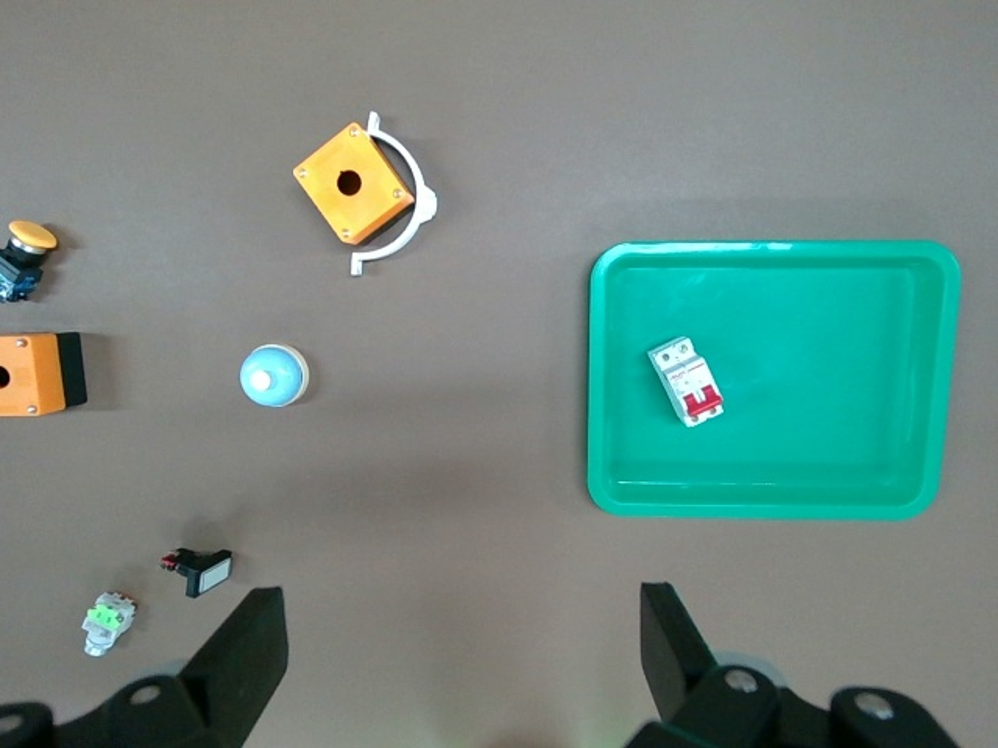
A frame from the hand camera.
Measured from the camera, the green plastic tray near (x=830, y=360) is 58.2 centimetres away.
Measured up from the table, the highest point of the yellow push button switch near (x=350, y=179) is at 6.2 centimetres.
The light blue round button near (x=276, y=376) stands 4.0 centimetres high.
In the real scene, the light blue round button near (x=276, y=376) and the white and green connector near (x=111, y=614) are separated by 33.5 centimetres, point to point.
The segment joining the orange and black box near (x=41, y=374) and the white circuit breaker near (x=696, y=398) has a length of 61.6 centimetres.
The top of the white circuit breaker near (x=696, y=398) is 7.3 centimetres above the table.
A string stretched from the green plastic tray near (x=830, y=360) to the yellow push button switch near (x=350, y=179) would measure 48.3 centimetres.
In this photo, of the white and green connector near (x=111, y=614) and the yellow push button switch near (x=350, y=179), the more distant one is the white and green connector.
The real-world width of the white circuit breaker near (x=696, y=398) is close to 3.9 centimetres.
